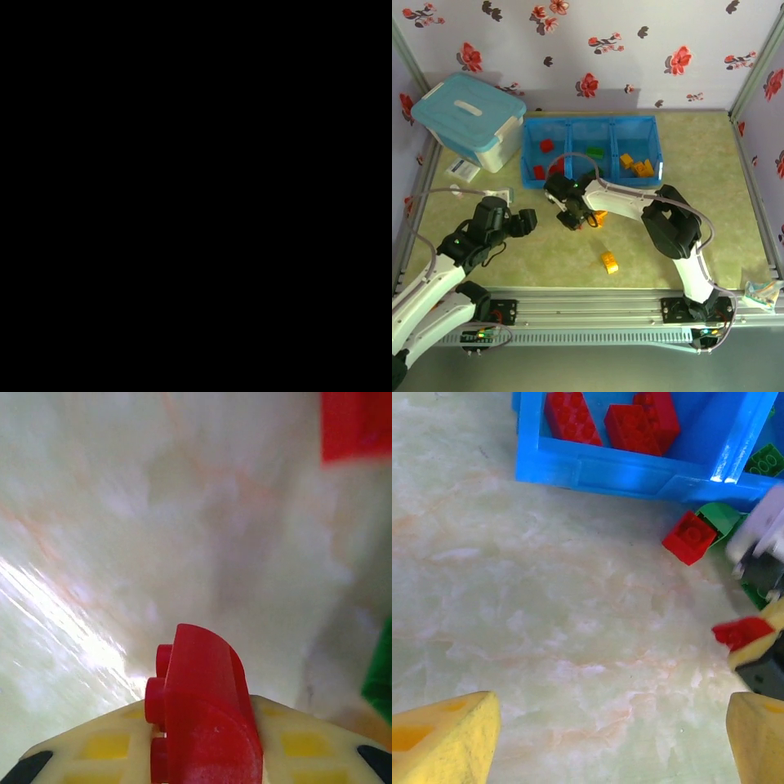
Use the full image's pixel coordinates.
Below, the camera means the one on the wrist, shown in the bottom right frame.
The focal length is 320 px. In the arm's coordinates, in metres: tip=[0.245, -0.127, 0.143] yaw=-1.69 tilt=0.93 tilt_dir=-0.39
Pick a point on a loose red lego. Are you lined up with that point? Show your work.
Loose red lego: at (689, 537)
Spot straight below the gripper: (547, 701)
Error right in the picture ~ 0.103 m
Error up in the picture ~ 0.130 m
Picture right, in the arm's axes = (cos(yaw), sin(yaw)) = (cos(-1.69), sin(-1.69)) = (-0.119, -0.993)
Picture up, in the arm's axes = (-sin(yaw), cos(yaw)) = (0.993, -0.119)
Move = error right * picture right + error up * picture up = 0.103 * (-0.119, -0.993) + 0.130 * (0.993, -0.119) = (0.117, -0.118) m
New position = tip + move = (0.245, -0.127) + (0.117, -0.118) = (0.362, -0.245) m
Length of the move = sqrt(0.117**2 + (-0.118)**2) = 0.166 m
Lined up (within 0.02 m)? 0.166 >= 0.02, so no
